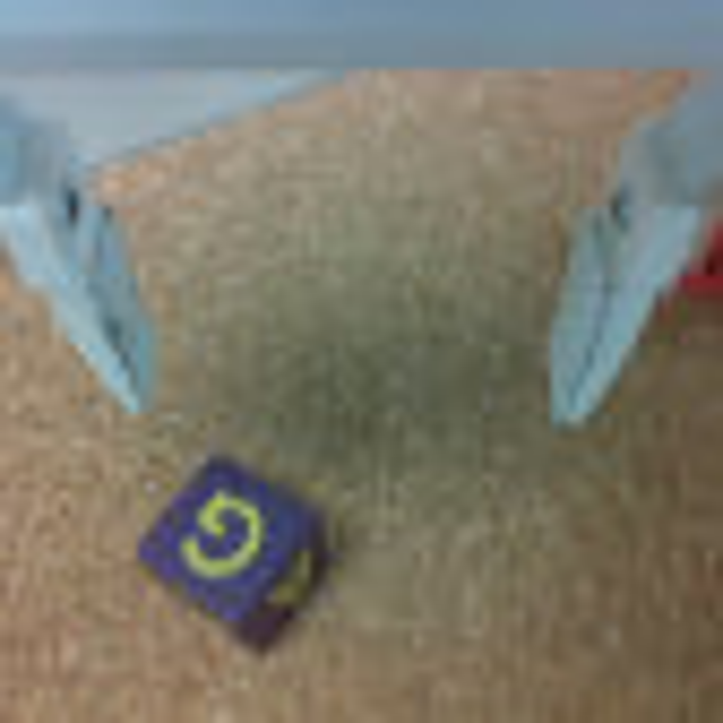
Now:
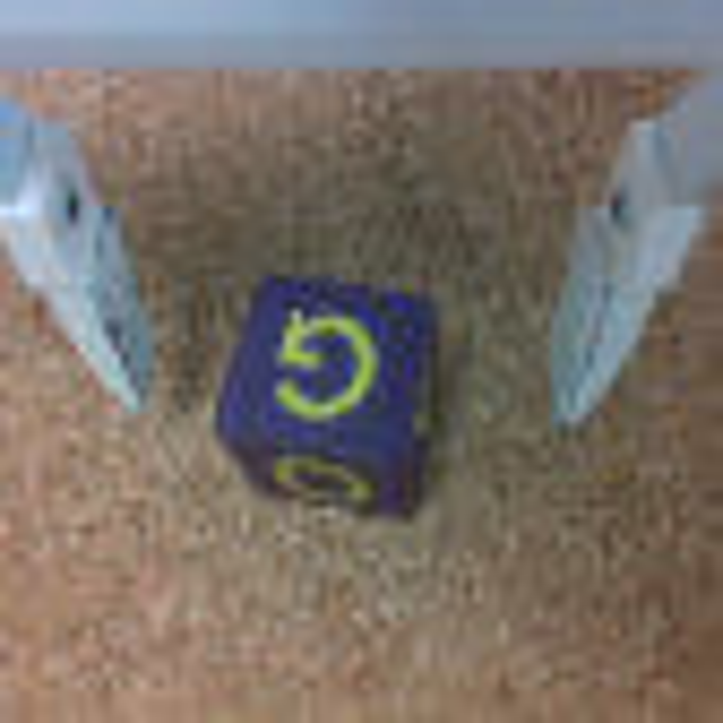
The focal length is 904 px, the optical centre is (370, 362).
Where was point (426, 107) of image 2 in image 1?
[416, 342]
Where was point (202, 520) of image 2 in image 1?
[125, 599]
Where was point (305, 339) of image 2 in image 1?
[218, 512]
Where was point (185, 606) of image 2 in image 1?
[87, 657]
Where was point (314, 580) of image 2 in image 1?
[178, 674]
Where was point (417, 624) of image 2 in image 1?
out of view
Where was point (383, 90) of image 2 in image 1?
[392, 317]
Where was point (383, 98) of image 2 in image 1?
[389, 324]
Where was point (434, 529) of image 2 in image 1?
[275, 670]
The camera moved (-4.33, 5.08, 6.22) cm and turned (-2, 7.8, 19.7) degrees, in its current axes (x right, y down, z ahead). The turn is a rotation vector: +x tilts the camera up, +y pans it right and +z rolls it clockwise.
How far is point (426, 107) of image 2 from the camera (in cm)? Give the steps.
Match in image 1: (416, 342)
Lens distortion: small
Without the rotation = (416, 342) rotated by (2, -7.8, -19.7) degrees = (280, 317)
Parallax in y = 317 - 107 = 210 px
Pixels from centre = 317 - 362 = -45 px
Depth = (focal length * move down - pixels from centre * move ahead) / parallax = (904 * 5.08 - (-45) * 6.22) / 210 = (4592.32 - (-279.9)) / 210 = 4872.22 / 210 = 23.2 cm
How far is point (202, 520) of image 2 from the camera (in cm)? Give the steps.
Match in image 1: (125, 599)
Lens distortion: small
Without the rotation = (125, 599) rotated by (2, -7.8, -19.7) degrees = (87, 667)
Parallax in y = 667 - 520 = 147 px
Pixels from centre = 667 - 362 = 305 px
Depth = (focal length * move down - pixels from centre * move ahead) / parallax = (904 * 5.08 - 305 * 6.22) / 147 = (4592.32 - 1897.1) / 147 = 2695.22 / 147 = 18.3 cm
